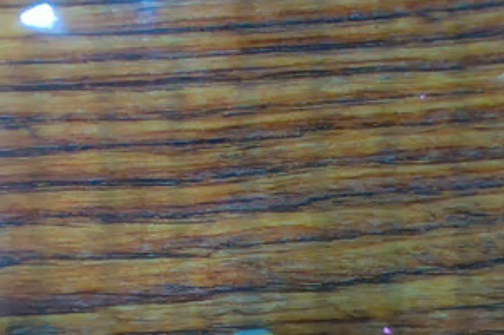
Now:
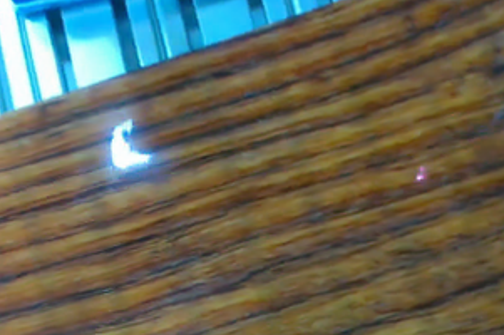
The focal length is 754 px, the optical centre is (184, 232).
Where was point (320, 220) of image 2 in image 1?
[391, 162]
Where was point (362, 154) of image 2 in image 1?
[449, 107]
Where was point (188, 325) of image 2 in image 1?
[240, 235]
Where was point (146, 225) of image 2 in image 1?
[220, 127]
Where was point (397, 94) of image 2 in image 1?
[498, 54]
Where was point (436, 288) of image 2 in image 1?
[480, 253]
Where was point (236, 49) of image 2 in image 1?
out of view
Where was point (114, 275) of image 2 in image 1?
[179, 170]
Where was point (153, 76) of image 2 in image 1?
out of view
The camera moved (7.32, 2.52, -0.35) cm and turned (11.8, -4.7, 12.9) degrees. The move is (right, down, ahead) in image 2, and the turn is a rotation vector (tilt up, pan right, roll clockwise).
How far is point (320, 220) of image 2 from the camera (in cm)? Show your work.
Match in image 1: (391, 162)
Lens distortion: small
With the camera's turn undone = (391, 162) rotated by (-11.8, 4.7, -12.9) degrees = (454, 264)
Parallax in x = 454 - 320 = 134 px
Pixels from centre = 454 - 184 = 270 px
Depth = (focal length × move right - pixels from centre × move ahead) / parallax = (754 × 7.32 - 270 × (-0.35)) / 134 = (5519.28 - (-94.5)) / 134 = 5613.78 / 134 = 41.9 cm
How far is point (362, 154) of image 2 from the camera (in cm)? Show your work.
Match in image 1: (449, 107)
Lens distortion: small
With the camera's turn undone = (449, 107) rotated by (-11.8, 4.7, -12.9) degrees = (496, 197)
Parallax in x = 496 - 362 = 134 px
Pixels from centre = 496 - 184 = 312 px
Depth = (focal length × move right - pixels from centre × move ahead) / parallax = (754 × 7.32 - 312 × (-0.35)) / 134 = (5519.28 - (-109.2)) / 134 = 5628.48 / 134 = 42.0 cm
